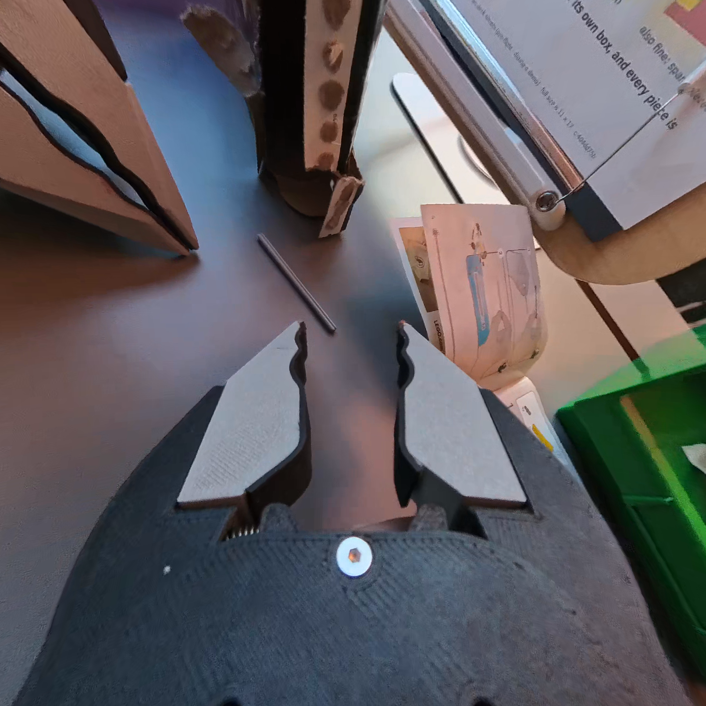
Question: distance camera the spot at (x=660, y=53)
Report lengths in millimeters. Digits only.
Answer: 159

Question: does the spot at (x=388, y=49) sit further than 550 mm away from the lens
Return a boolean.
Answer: False

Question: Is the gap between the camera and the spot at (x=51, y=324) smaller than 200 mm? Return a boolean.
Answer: True

